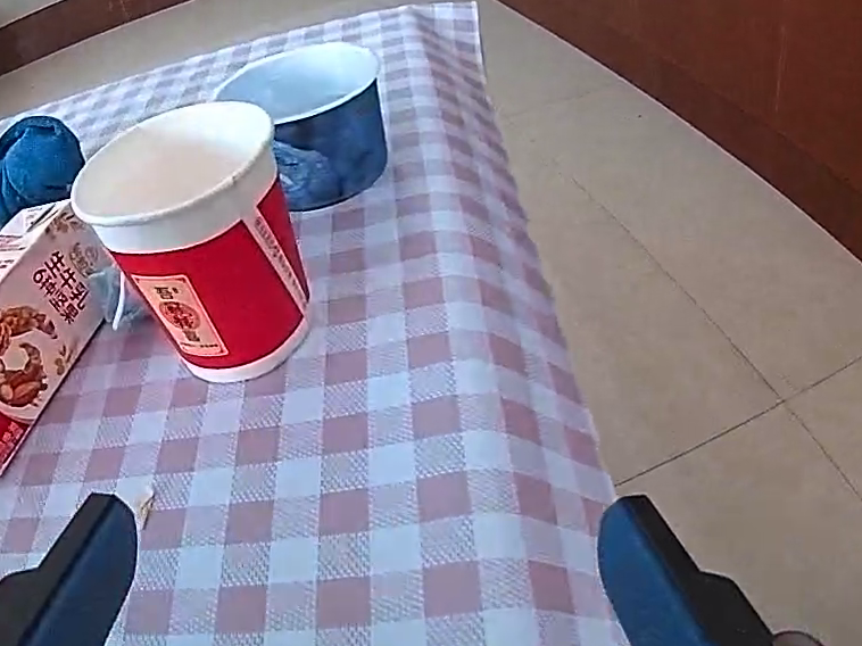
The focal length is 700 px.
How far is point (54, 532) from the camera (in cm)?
21.2
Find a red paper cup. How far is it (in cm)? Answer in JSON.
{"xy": [183, 196], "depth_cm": 20.2}
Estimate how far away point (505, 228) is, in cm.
30.8
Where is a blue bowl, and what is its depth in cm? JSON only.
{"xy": [309, 145], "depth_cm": 29.1}
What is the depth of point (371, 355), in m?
0.24
